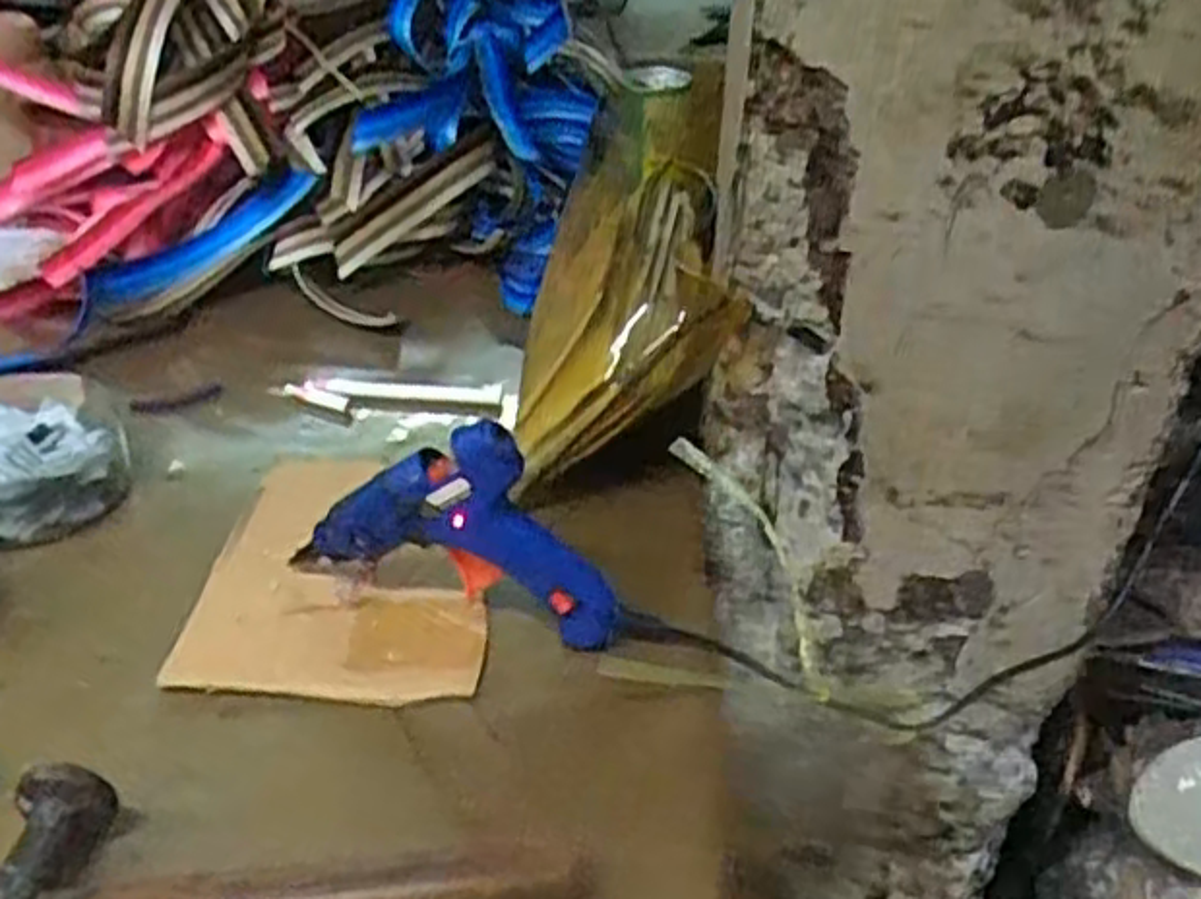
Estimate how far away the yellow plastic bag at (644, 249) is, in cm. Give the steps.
Endpoints: (698, 60), (570, 468)
Actual size: about 26.6 cm
Size in the image = sqrt((698 - 570)^2 + (468 - 60)^2) = 428 px
Focal length: about 1120 px
Depth = focal length * actual size / size in the image = 1120 * 26.6 / 428 = 69.6 cm
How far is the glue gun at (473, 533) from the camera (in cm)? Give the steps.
Endpoints: (313, 528), (621, 622)
Actual size: about 13.6 cm
Size in the image = sqrt((621 - 313)^2 + (622 - 528)^2) = 322 px
Depth = focal length * actual size / size in the image = 1120 * 13.6 / 322 = 47.3 cm
